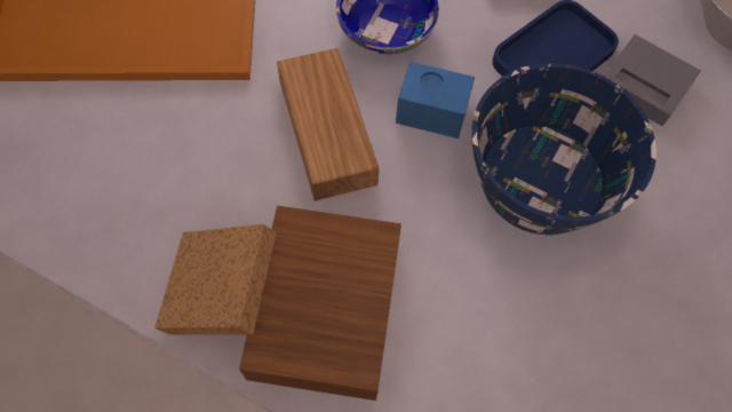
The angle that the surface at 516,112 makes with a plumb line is 17 deg.
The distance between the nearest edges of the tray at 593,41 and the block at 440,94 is 5 cm.
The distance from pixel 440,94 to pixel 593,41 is 20 cm.
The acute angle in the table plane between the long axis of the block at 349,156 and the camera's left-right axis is 74 deg.
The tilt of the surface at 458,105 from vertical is 89 deg.
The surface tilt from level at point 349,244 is 0 deg.
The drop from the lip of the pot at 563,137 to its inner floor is 7 cm.
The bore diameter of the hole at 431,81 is 2 cm.
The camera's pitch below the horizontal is 64 deg.
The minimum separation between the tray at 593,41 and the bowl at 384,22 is 7 cm.
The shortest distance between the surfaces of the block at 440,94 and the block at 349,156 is 4 cm.
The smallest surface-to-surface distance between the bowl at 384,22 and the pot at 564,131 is 11 cm.
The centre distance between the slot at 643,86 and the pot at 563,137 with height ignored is 14 cm.
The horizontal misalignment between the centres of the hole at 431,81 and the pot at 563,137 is 13 cm.
